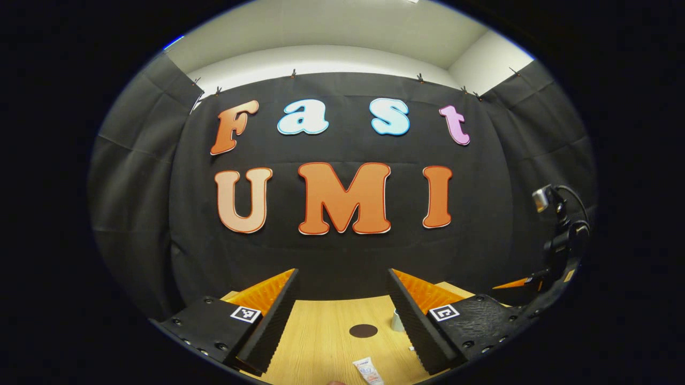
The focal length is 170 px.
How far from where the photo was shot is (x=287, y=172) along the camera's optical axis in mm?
723

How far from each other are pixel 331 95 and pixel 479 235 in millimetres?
1181

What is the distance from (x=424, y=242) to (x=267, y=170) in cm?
81.8

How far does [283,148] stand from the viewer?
2.405 ft

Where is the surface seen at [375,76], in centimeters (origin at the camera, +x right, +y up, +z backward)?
(20.9, 83.6, -78.9)

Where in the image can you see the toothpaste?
(369, 370)

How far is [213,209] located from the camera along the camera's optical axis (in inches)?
28.03

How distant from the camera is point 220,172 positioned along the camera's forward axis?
0.715 m

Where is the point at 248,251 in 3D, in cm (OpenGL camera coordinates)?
(-44.9, -30.2, -69.9)

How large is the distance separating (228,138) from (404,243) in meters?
1.083

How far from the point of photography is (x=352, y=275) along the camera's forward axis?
70.2 centimetres

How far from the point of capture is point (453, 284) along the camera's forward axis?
643mm

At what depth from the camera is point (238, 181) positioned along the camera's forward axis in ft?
2.358

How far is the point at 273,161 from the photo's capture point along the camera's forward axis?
0.728 m

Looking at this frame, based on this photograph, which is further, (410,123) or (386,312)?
(410,123)

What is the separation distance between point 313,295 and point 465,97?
173.1cm

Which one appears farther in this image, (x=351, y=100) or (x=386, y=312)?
(x=351, y=100)
